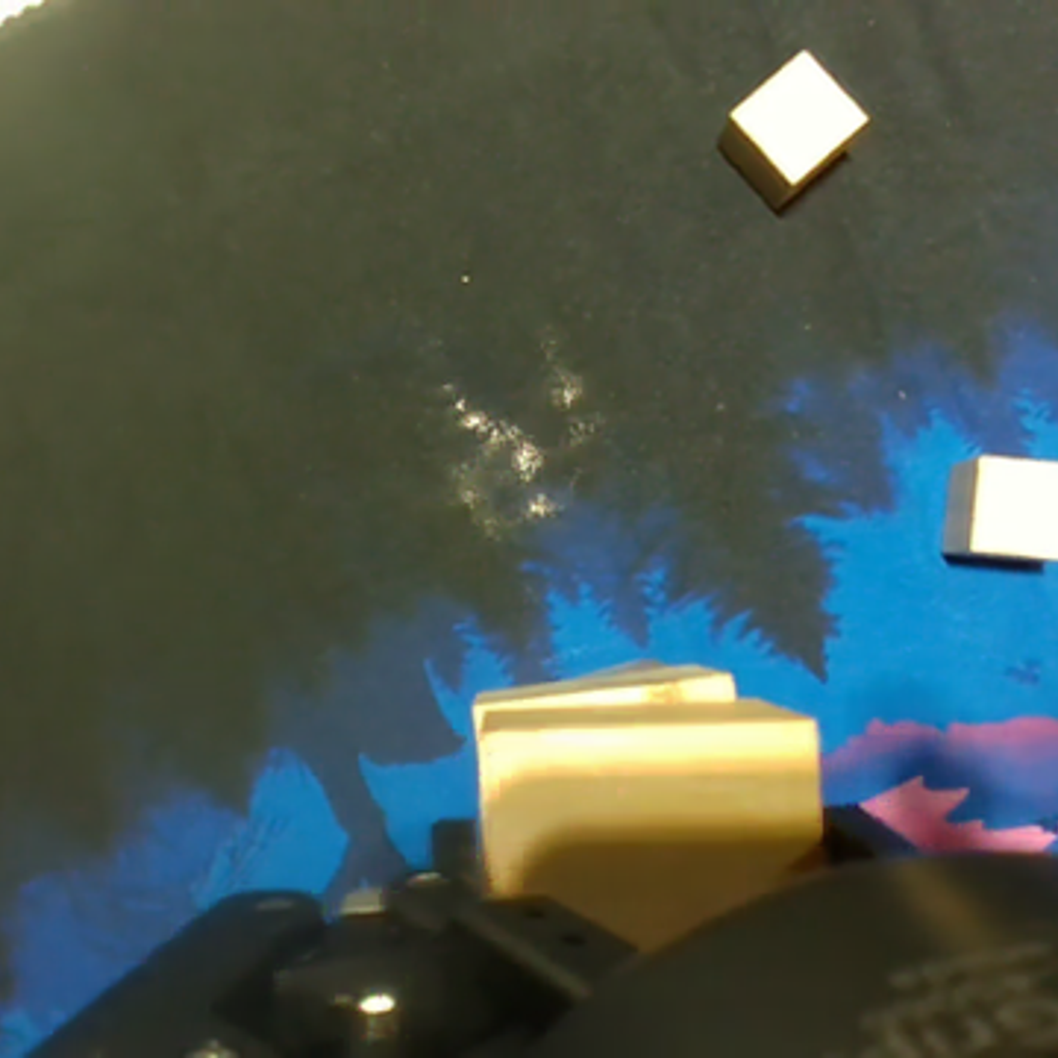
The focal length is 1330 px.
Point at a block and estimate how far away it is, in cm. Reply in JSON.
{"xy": [794, 127], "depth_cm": 41.2}
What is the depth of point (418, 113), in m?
0.45
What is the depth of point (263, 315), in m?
0.45
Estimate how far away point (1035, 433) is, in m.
0.43
